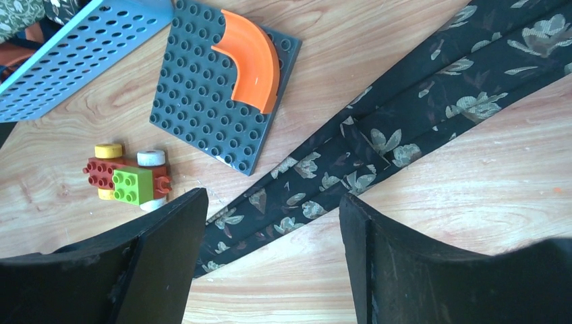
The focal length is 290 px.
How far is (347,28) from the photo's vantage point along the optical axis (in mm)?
224

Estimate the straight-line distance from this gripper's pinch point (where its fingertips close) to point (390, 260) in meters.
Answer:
0.08

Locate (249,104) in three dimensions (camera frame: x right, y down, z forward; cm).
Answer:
(-2.8, -4.7, 24.4)

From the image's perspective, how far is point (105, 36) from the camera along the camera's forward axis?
0.25 m

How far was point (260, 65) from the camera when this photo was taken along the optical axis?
0.751 ft

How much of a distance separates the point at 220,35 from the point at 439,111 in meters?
0.19

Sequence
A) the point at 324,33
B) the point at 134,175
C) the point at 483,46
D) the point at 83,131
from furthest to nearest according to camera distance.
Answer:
1. the point at 83,131
2. the point at 134,175
3. the point at 324,33
4. the point at 483,46

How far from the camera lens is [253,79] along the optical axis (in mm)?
234

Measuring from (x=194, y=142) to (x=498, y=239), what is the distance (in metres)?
0.27

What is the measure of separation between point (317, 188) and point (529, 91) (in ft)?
0.53

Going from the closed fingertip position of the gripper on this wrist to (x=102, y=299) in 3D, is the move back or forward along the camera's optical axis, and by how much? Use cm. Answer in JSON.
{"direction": "back", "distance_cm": 8.5}

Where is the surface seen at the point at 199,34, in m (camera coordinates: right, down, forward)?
(-0.075, -0.114, 0.261)

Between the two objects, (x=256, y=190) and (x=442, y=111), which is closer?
(x=442, y=111)

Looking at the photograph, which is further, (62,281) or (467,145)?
(467,145)

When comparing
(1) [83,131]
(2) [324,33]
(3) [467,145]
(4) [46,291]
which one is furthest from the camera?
(1) [83,131]

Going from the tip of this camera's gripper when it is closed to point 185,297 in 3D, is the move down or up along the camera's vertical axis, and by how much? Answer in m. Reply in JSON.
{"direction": "down", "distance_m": 0.038}

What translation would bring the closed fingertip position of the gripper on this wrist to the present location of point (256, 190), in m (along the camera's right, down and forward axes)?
(-0.019, 0.011, 0.124)

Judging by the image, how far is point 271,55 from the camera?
8.71 inches

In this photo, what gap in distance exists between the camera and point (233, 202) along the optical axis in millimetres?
287

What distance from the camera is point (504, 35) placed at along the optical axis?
0.19m

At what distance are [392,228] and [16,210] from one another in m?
0.58

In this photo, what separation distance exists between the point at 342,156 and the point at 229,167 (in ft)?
0.38

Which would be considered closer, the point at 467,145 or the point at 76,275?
the point at 76,275

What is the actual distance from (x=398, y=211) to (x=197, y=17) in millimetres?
243

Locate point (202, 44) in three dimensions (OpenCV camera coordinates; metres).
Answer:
(-0.073, -0.105, 0.263)

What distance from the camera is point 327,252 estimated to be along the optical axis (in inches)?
10.40

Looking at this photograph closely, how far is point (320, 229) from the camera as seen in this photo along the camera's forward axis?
26.3 cm
